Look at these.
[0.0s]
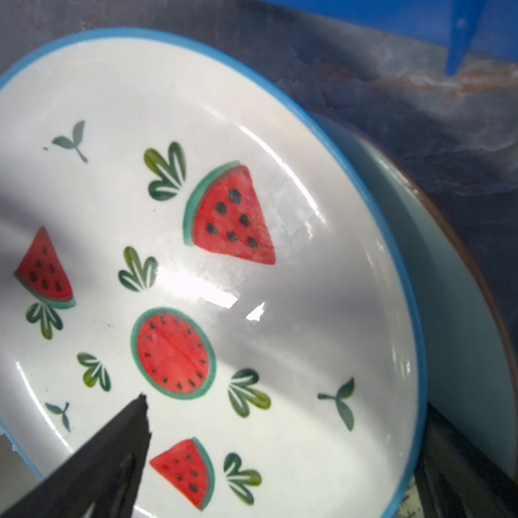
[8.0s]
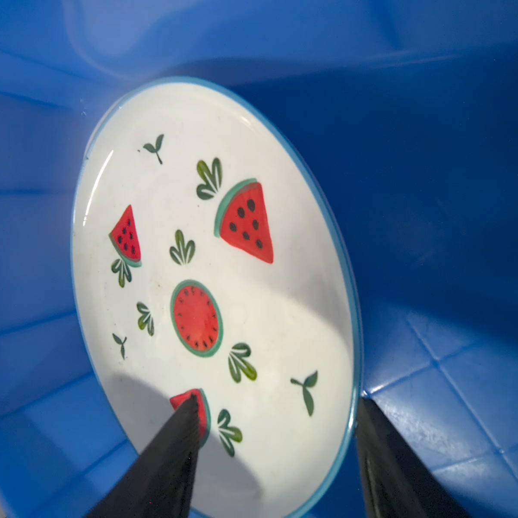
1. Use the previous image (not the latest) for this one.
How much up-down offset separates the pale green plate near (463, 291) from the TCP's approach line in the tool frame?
4.6 cm up
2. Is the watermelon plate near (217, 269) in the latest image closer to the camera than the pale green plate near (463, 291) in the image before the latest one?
no
